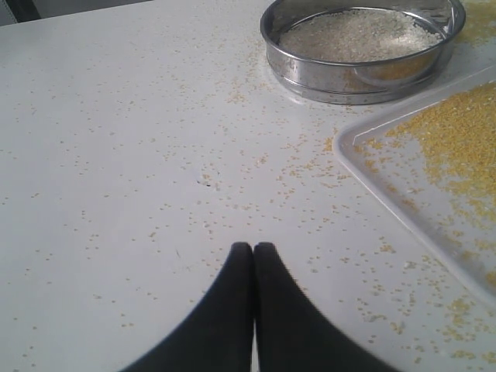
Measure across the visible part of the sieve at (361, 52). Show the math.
Real span ≈ 17.8 cm
Edge pixels: (266, 52), (452, 52)
Span in the image = 452 - 266 = 186 px
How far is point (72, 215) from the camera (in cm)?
32.0
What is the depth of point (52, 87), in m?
0.483
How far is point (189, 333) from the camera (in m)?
0.070
